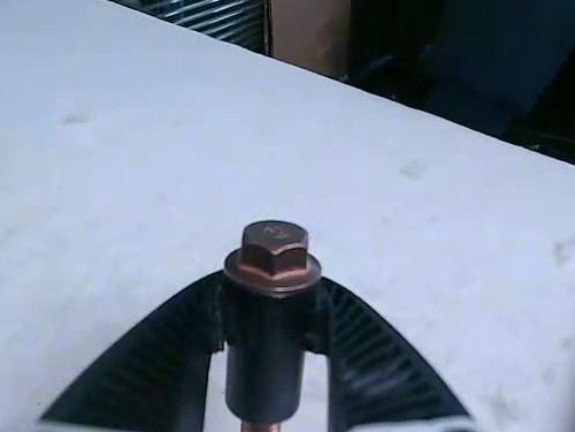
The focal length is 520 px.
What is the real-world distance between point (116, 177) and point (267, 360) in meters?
0.237

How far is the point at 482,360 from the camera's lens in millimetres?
246

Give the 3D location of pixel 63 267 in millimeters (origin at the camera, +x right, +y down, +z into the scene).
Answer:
(-113, 26, 265)

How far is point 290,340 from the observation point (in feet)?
0.391

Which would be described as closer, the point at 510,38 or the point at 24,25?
the point at 510,38

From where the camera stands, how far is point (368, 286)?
275mm

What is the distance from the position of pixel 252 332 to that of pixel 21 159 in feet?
0.903

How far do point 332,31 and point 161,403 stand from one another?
1.211 meters

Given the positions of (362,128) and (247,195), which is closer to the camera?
(247,195)

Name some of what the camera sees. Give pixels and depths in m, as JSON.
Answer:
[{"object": "copper bolt", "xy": [275, 252], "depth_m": 0.113}, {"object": "black sleeve", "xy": [267, 358], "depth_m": 0.120}]

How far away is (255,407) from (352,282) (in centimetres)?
15.7

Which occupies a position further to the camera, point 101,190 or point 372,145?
point 372,145

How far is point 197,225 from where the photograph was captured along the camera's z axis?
0.299 meters

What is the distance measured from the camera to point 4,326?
0.774 ft

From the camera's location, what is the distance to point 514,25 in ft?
1.328

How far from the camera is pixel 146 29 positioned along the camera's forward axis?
51.3 cm

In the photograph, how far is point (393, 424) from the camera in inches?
3.27

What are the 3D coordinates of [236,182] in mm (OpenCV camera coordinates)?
(-33, -22, 333)
